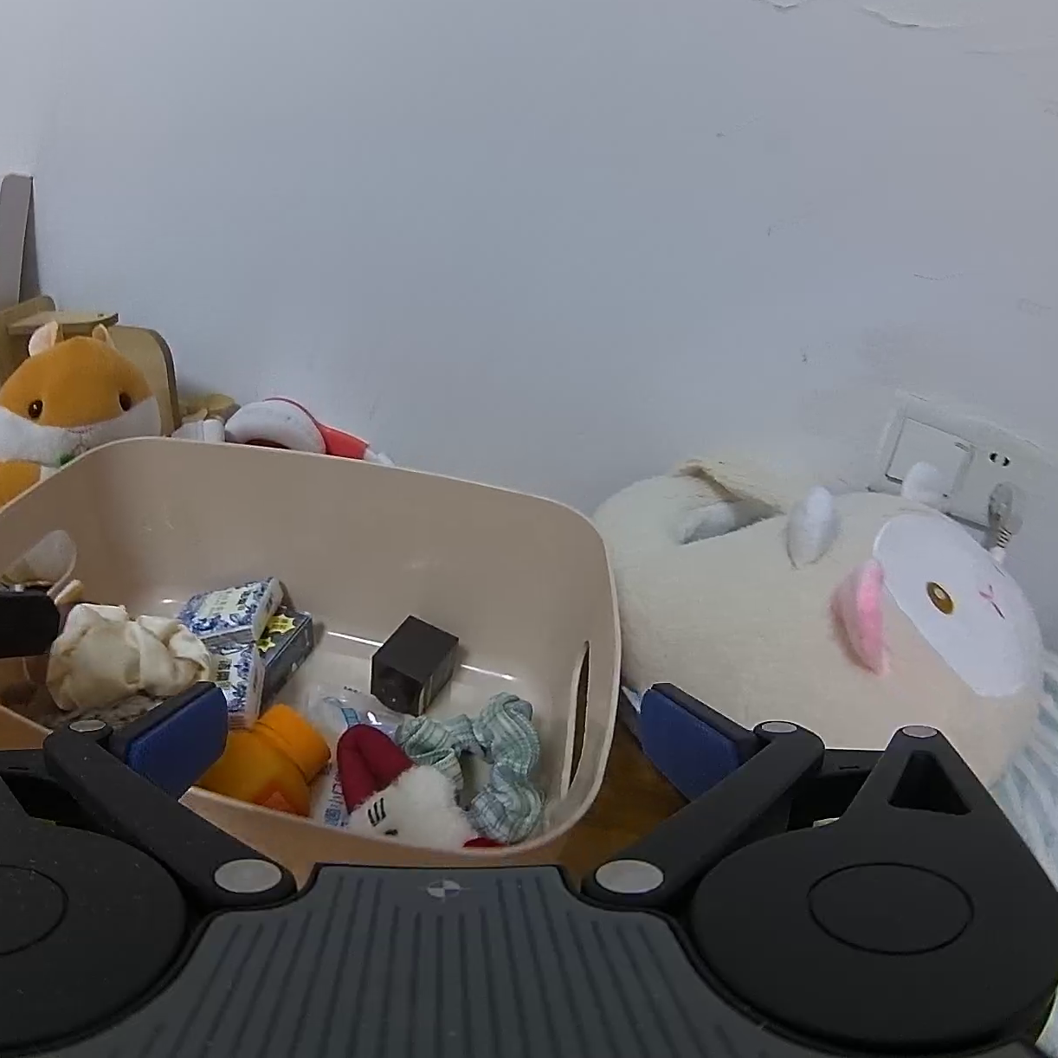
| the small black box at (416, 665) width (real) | 0.041 m. |
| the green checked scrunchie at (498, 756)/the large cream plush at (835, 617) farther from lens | The green checked scrunchie. |
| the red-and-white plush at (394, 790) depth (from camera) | 0.251 m. |
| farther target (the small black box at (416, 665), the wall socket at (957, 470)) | The wall socket. |
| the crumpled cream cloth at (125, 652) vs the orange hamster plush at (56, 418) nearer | The crumpled cream cloth. |
